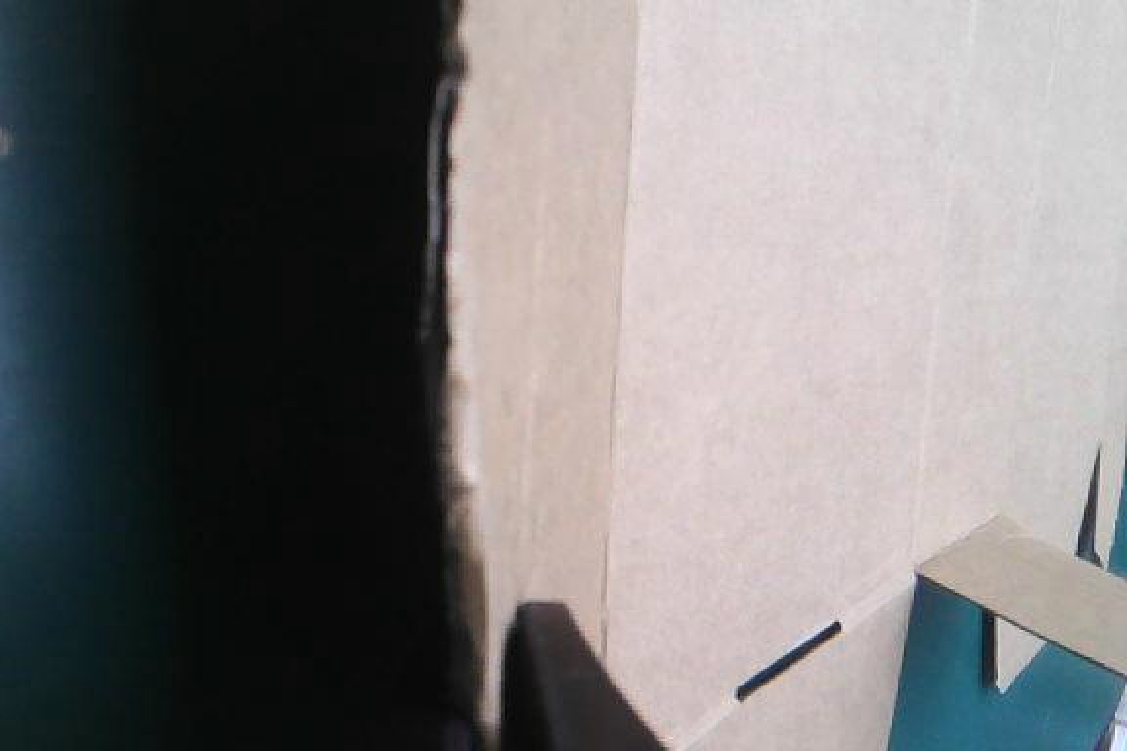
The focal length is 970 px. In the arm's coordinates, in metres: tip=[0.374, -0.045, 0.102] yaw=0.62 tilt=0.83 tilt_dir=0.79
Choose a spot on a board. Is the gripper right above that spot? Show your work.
Board: at (812, 351)
Spot straight below the gripper: (361, 615)
Gap right in the picture ≈ 0.129 m
Gap up in the picture ≈ 0.021 m
Picture right, in the arm's axes = (cos(yaw), sin(yaw)) = (cos(0.62), sin(0.62)) = (0.814, 0.581)
Picture up, in the arm's axes = (-sin(yaw), cos(yaw)) = (-0.581, 0.814)
Move = gap right × picture right + gap up × picture up = 0.129 × (0.814, 0.581) + 0.021 × (-0.581, 0.814) = (0.093, 0.092) m
Target = tip + move = (0.374, -0.045) + (0.093, 0.092) = (0.467, 0.047) m
Distance to move = √(0.093² + 0.092²) = 0.131 m
Lined up (within 0.02 m)? 0.131 ≥ 0.02, so no
